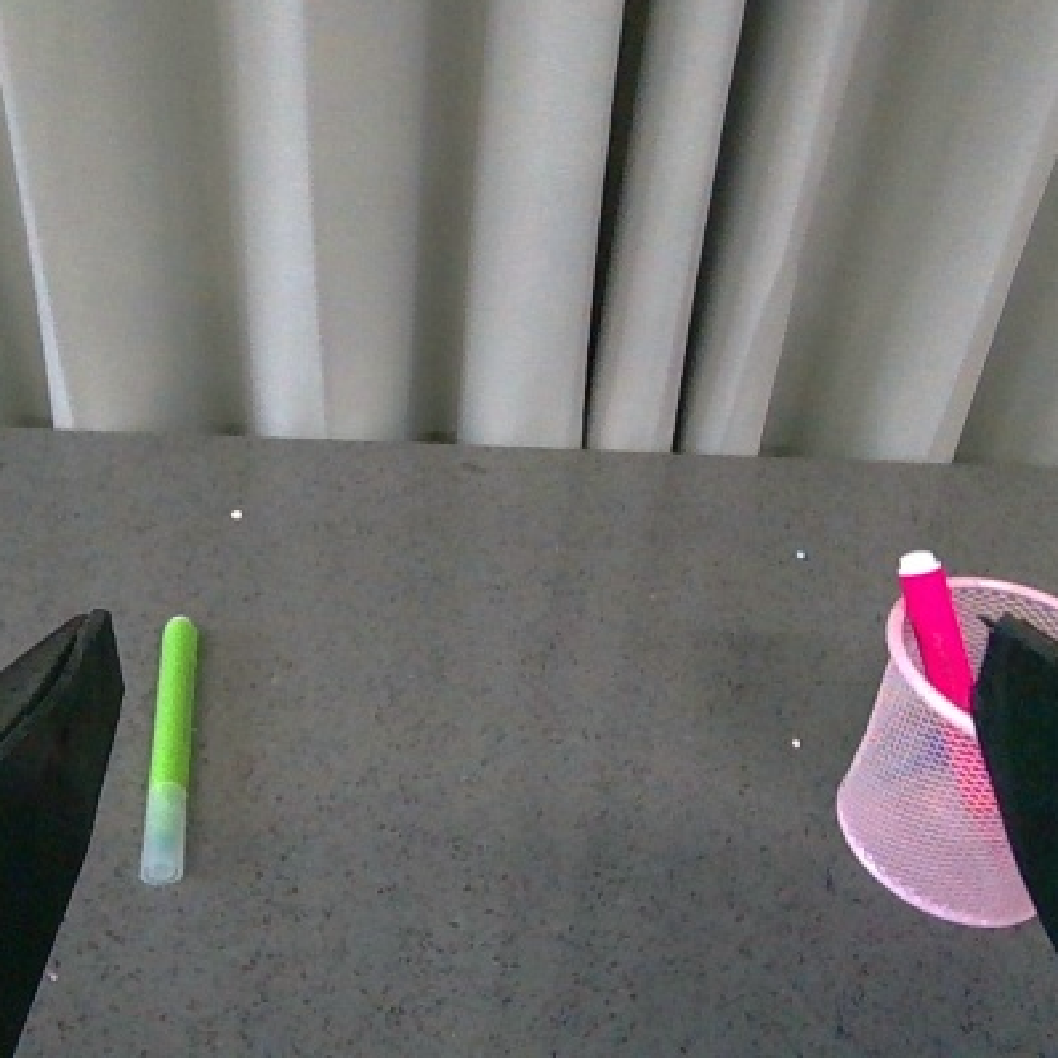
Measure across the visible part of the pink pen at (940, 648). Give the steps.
Physical size ≈ 5.3 cm
Opposite edges: (915, 551), (954, 703)
Size in the image = √((954 − 915)² + (703 − 551)²) = 157 px
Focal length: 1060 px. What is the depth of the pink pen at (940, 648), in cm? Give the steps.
Distance from the camera = focal length × physical size / size in the image = 1060 × 5.3 / 157 = 35.8 cm
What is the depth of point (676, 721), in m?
0.475
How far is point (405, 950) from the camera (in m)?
0.372
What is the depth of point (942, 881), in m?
0.392
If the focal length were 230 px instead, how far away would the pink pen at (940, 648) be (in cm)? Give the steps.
Distance from the camera = focal length × physical size / size in the image = 230 × 5.3 / 157 = 7.8 cm
